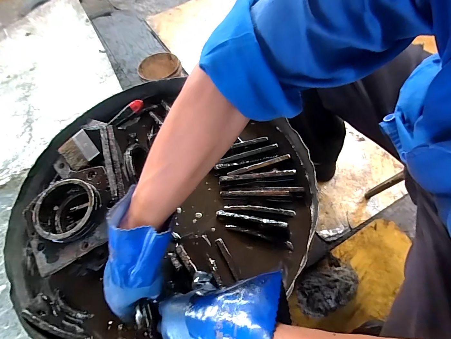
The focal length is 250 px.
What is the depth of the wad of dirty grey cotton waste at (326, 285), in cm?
70.2
